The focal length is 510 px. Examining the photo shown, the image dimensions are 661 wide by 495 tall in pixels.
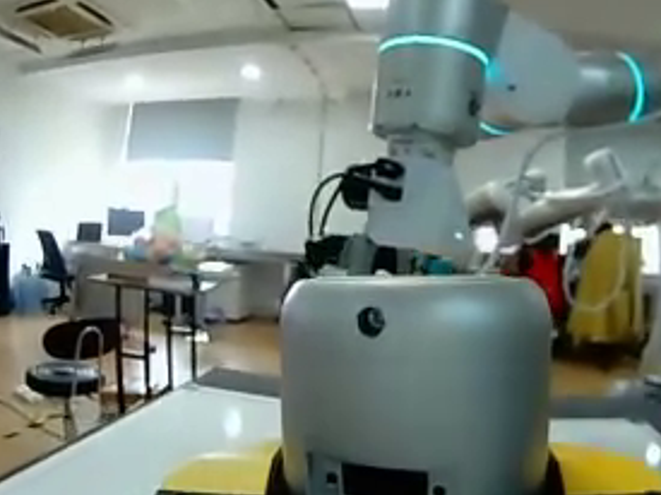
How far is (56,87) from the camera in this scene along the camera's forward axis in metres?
5.001

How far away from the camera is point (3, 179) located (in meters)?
4.486

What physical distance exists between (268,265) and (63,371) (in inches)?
147.80

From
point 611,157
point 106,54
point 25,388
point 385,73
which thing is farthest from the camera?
point 106,54

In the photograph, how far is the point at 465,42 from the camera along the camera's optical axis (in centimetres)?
38.8

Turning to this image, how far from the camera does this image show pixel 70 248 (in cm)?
516.1

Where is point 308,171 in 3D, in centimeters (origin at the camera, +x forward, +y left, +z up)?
(509.9, 22.6, 75.6)

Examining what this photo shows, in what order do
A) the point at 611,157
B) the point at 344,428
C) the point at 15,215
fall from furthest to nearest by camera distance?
1. the point at 15,215
2. the point at 611,157
3. the point at 344,428

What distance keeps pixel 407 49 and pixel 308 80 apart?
4715mm

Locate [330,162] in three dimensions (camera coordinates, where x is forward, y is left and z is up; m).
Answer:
(5.067, 0.009, 0.850)

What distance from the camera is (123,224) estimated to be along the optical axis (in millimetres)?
5359

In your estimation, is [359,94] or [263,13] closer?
[263,13]

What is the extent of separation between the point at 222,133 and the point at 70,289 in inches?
91.68

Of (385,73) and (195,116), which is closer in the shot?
(385,73)

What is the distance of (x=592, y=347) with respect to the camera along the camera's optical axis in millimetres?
3829

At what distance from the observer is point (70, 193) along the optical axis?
5.385 meters

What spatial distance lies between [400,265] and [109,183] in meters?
5.751

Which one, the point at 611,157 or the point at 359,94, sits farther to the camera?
the point at 359,94

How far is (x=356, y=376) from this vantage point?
7.8cm

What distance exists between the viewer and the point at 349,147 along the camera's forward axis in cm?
503.7

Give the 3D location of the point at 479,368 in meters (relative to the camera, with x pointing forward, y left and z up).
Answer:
(0.074, -0.022, -0.019)

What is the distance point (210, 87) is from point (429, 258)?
5.167 metres

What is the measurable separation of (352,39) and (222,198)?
2231 mm
